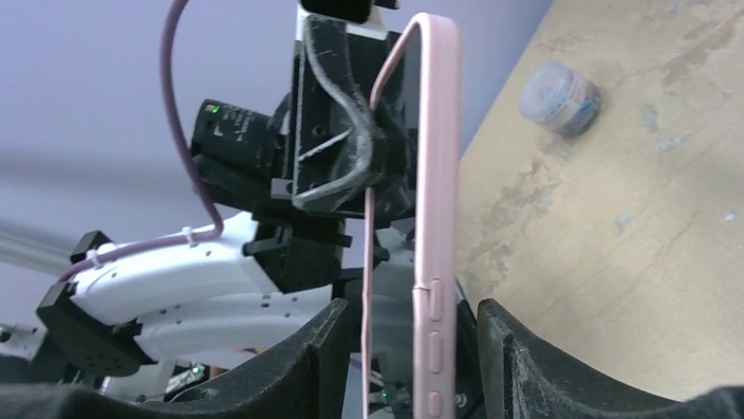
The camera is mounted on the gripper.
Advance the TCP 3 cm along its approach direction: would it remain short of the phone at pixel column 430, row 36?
yes
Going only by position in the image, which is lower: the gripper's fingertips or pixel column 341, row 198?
the gripper's fingertips
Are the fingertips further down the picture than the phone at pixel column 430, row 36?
yes
